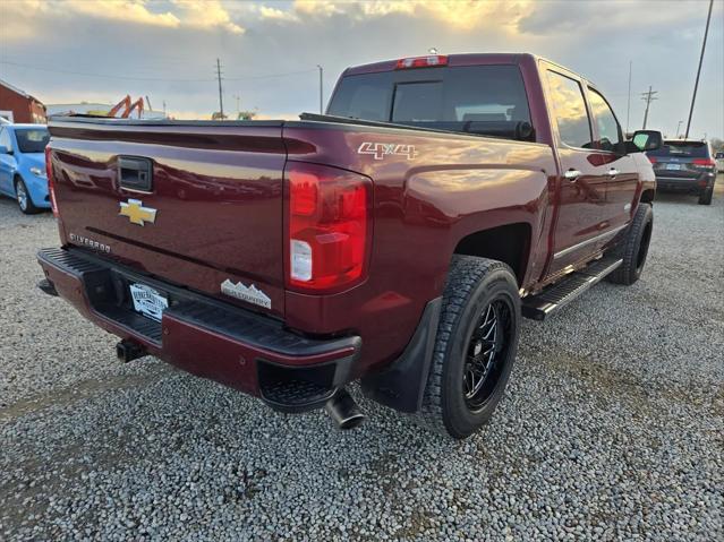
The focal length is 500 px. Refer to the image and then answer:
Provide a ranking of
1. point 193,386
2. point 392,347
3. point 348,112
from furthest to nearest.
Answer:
point 348,112, point 193,386, point 392,347

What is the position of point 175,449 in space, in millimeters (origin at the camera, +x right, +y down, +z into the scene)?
(-897, 859, 2384)

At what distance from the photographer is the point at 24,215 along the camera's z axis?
858cm

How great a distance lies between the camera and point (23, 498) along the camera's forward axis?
205 cm

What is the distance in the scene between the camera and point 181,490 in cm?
212

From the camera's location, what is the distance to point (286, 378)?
1.80 meters

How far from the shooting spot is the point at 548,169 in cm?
288

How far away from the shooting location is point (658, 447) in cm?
252

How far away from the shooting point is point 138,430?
253 cm

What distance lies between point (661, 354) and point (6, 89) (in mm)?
50325

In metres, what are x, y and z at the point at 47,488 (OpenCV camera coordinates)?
(-1.34, 0.92, 2.11)

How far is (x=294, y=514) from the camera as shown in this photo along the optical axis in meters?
2.01

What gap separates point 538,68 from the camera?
10.0 feet

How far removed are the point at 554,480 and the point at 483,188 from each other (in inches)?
53.8

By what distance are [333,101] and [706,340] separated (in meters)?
3.52

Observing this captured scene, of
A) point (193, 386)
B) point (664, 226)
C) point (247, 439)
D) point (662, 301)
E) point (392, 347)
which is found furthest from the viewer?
point (664, 226)

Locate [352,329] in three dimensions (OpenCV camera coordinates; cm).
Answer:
(-3, 21, 180)

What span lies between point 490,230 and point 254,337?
144 centimetres

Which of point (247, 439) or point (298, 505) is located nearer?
point (298, 505)

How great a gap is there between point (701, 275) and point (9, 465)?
22.6 ft

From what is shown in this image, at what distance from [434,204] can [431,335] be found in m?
0.55

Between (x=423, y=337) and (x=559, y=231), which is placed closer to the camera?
(x=423, y=337)
